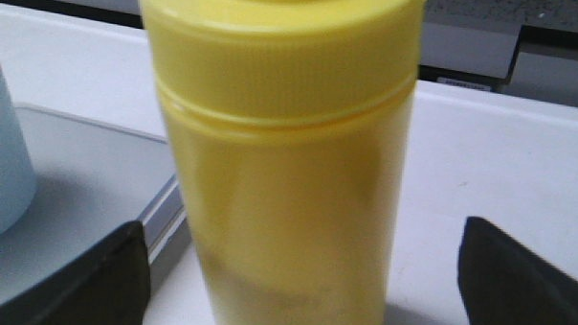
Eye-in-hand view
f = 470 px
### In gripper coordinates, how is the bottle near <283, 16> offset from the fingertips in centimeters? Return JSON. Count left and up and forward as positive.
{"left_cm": 0.6, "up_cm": 5.9, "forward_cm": -1.3}

